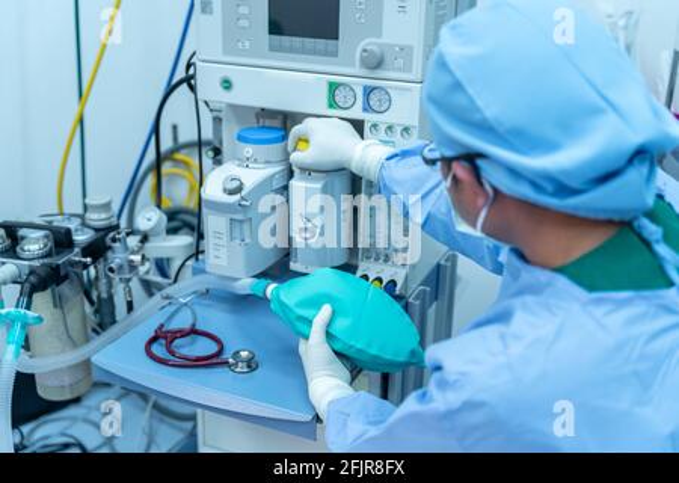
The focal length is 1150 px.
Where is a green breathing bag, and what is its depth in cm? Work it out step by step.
Location: (352, 319)
Edge pixels: (260, 287), (423, 355)
Size in pixels = √((423 - 260)² + (355 - 287)²) = 177 px
Actual size ≈ 27.9 cm
Depth = focal length × actual size / size in pixels = 1150 × 27.9 / 177 = 181.3 cm
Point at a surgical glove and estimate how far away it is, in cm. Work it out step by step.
Location: (323, 366)
Edge pixels: (322, 308), (325, 418)
Size in pixels = √((325 - 322)² + (418 - 308)²) = 110 px
Actual size ≈ 17.2 cm
Depth = focal length × actual size / size in pixels = 1150 × 17.2 / 110 = 179.8 cm
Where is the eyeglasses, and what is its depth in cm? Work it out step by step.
Location: (439, 159)
Edge pixels: (421, 156), (485, 157)
Size in pixels = √((485 - 421)² + (157 - 156)²) = 64 px
Actual size ≈ 9.3 cm
Depth = focal length × actual size / size in pixels = 1150 × 9.3 / 64 = 167.1 cm
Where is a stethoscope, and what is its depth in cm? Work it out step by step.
Location: (180, 334)
Edge pixels: (159, 325), (255, 370)
Size in pixels = √((255 - 159)² + (370 - 325)²) = 106 px
Actual size ≈ 17.5 cm
Depth = focal length × actual size / size in pixels = 1150 × 17.5 / 106 = 189.9 cm
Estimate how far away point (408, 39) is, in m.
1.886
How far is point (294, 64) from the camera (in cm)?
198.9
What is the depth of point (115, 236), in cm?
213.9
